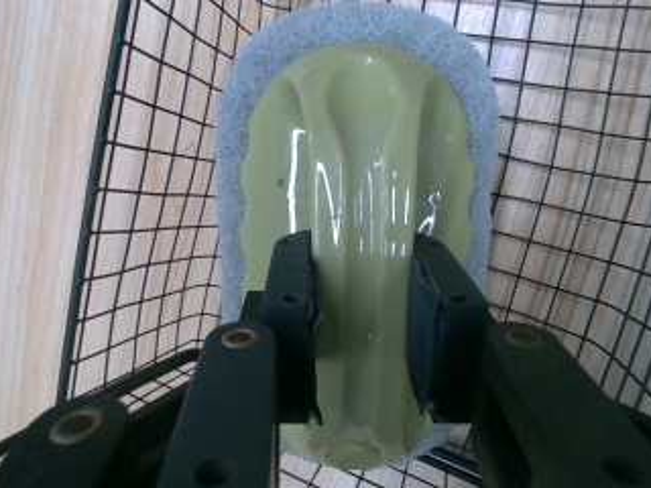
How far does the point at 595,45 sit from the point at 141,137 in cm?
18.5

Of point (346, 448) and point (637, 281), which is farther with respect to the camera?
point (637, 281)

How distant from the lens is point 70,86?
0.221 m

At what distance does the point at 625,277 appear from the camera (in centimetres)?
14.7

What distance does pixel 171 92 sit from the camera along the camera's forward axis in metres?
0.199

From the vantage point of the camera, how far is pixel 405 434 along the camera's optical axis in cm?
9.3

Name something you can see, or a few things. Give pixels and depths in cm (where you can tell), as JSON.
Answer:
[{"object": "basket mesh", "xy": [593, 204]}, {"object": "scrubber", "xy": [359, 153], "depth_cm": 9.0}]

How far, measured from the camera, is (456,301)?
7.7cm

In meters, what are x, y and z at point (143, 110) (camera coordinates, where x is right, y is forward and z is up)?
(-0.086, 0.205, 0.063)

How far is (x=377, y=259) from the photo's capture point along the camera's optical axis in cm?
8.9

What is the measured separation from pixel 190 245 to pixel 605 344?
0.169 meters

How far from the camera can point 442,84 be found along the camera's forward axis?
0.326 ft

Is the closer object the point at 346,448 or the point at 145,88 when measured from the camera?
the point at 346,448

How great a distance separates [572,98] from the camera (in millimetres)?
147

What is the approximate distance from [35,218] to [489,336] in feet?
0.828

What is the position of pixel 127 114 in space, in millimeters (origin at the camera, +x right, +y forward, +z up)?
(-95, 208, 62)

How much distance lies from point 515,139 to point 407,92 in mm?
79

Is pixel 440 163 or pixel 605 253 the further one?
pixel 605 253
